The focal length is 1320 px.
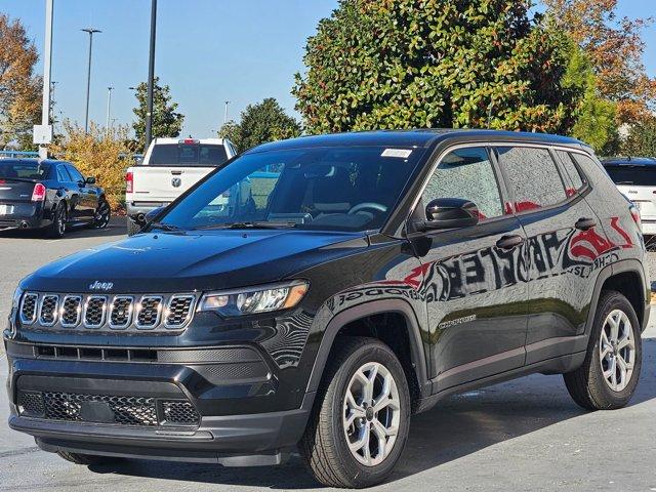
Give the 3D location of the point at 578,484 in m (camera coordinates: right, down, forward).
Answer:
(1.18, 1.12, 6.25)

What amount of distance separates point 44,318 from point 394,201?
1.83 metres

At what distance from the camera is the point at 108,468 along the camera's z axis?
6.67 m

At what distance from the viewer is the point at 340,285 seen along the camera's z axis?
19.3 feet

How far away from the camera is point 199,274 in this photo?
5.64 m

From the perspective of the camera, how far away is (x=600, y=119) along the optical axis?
54781 mm

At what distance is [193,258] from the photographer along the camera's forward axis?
588 centimetres

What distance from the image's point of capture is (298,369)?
5.64 meters

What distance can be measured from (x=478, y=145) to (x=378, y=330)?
1461 millimetres

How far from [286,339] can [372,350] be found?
584 millimetres

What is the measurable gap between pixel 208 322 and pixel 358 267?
0.86 meters

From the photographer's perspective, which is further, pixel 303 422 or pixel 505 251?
pixel 505 251

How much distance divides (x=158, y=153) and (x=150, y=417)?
18846 mm

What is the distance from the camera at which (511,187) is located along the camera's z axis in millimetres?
7434

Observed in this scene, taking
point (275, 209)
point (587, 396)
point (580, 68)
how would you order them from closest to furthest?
1. point (275, 209)
2. point (587, 396)
3. point (580, 68)

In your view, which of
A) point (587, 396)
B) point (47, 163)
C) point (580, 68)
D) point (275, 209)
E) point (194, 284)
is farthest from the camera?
point (580, 68)

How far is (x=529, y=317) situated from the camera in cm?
721

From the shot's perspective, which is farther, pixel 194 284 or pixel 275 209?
pixel 275 209

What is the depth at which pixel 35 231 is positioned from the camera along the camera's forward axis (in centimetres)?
2689

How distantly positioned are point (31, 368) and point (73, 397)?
0.25 metres

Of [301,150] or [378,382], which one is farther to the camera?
[301,150]

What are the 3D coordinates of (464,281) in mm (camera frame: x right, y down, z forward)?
(692, 179, 6691)

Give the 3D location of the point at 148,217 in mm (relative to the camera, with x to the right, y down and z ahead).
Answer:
(-997, -156, 7336)
